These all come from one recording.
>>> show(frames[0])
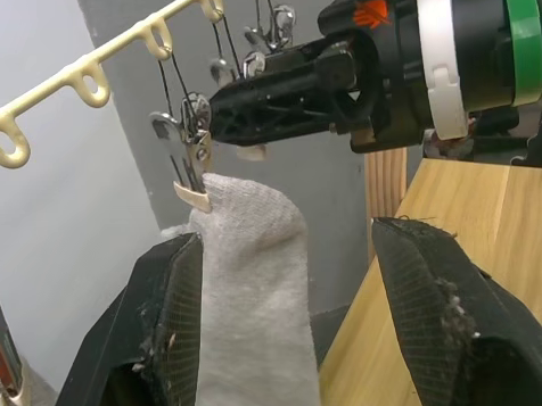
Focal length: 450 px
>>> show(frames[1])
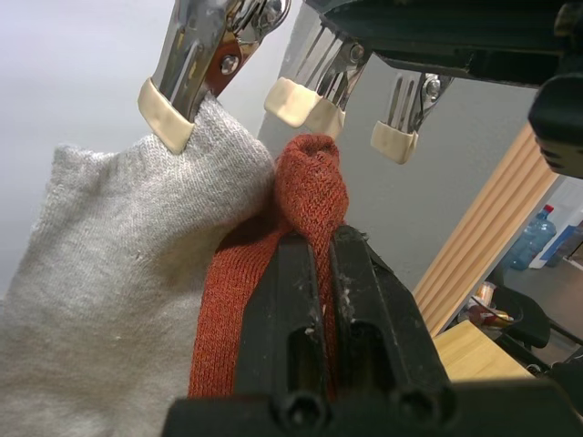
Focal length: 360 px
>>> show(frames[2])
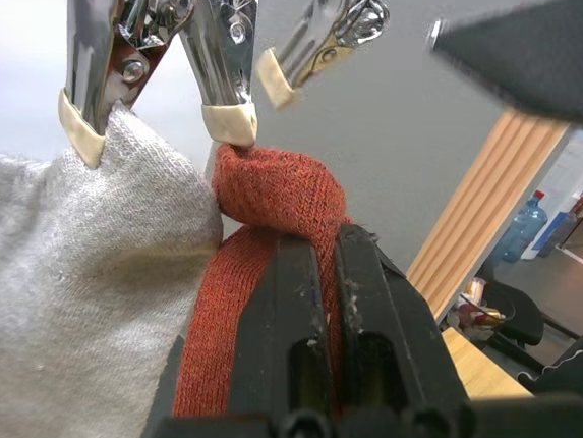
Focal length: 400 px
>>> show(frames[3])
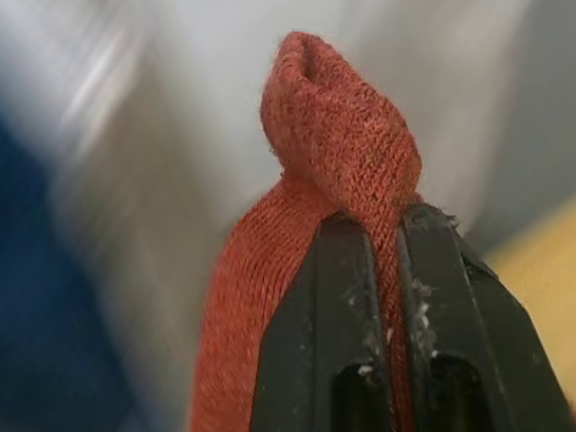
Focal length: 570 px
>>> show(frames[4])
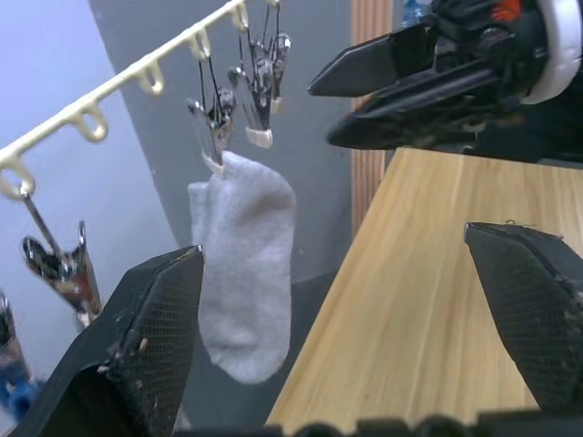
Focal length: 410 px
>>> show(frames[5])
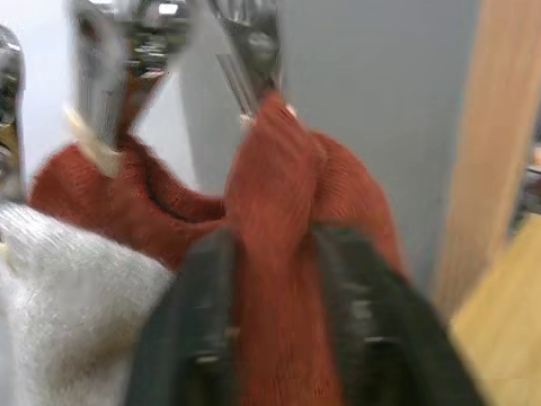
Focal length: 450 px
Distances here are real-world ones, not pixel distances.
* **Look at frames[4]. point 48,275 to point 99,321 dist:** 0.115 m
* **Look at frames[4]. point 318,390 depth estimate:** 0.317 m
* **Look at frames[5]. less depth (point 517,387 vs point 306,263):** point 306,263
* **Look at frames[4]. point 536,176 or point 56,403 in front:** point 56,403
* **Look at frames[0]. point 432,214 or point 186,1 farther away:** point 432,214
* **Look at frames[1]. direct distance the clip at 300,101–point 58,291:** 0.091 m
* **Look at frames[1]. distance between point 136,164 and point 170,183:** 0.012 m
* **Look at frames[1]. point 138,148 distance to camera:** 0.094 m
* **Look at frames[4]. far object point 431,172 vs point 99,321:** point 431,172
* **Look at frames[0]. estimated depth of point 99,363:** 0.063 m
